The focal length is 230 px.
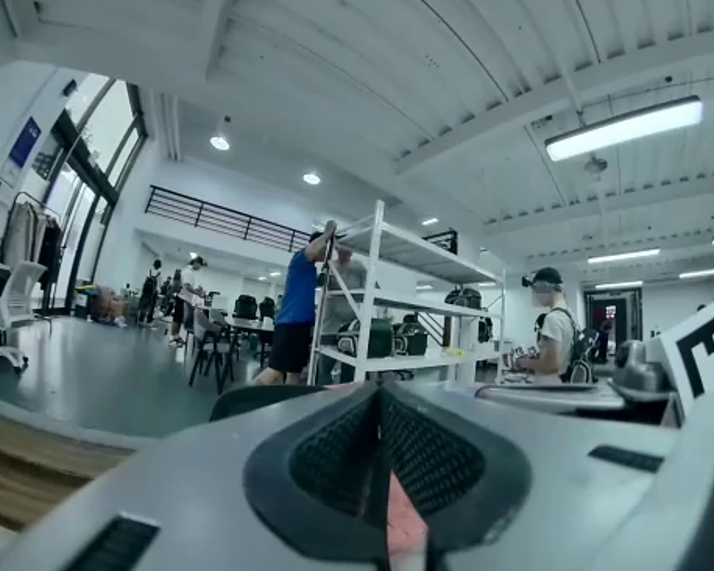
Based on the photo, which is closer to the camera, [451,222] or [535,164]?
[535,164]

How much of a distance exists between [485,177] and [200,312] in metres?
3.431

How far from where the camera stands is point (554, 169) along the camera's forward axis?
171.0 centimetres

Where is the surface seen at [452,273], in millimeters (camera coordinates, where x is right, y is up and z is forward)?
(1001, 114, 2338)

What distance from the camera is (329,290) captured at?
175.8 centimetres

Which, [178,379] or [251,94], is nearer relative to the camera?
[251,94]

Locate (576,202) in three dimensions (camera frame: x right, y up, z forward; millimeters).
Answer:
(2660, 973, 2082)

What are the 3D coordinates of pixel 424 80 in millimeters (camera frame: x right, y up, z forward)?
(447, 1393, 1223)

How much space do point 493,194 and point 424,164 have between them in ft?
3.757

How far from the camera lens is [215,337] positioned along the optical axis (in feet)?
7.366

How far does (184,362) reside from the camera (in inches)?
111.58

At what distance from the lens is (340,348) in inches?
59.11

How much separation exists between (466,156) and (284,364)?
7.936ft

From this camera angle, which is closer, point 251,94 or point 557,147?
point 557,147

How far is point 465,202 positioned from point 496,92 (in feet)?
5.368

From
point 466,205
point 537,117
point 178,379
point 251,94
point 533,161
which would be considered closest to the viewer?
point 537,117

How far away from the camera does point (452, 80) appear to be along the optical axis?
1.173 meters

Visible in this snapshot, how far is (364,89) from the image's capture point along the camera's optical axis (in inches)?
54.65

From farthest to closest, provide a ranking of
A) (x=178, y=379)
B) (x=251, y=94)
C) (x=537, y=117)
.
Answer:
1. (x=178, y=379)
2. (x=251, y=94)
3. (x=537, y=117)

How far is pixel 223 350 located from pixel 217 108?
2223 millimetres

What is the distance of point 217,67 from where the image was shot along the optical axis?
118.6cm

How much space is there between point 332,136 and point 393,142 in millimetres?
560

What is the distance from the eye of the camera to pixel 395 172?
2.196 metres
